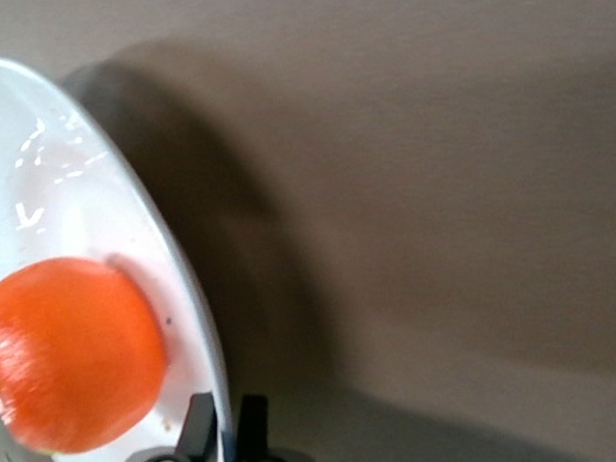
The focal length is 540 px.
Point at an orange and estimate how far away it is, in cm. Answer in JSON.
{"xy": [66, 335], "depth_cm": 17.7}
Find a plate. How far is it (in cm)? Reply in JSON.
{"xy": [42, 184], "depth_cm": 22.3}
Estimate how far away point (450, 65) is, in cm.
9.8
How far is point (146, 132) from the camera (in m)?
0.181
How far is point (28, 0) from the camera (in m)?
0.211
